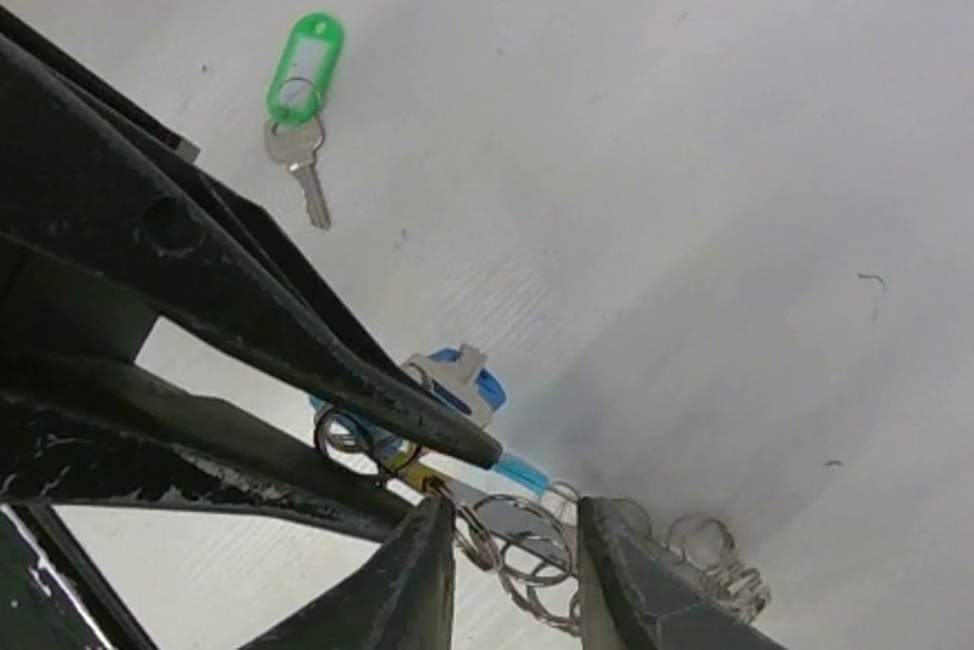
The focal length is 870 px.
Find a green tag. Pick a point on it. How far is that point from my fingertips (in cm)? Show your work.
Where the fingertips would meet: at (515, 513), depth ≈ 14.9 cm
Green tag: at (316, 38), depth ≈ 35.4 cm
Ahead = object depth - fingertip depth = 35.4 - 14.9 = 20.5 cm
Right of the fingertips ≈ -8.4 cm
Down from the fingertips ≈ -17.1 cm
Distance = √(ahead² + right² + down²) = √(20.5² + (-8.4)² + (-17.1)²) = 28.0 cm
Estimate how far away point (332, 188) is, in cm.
35.1
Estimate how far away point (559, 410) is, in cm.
32.9
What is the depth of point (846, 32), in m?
0.318
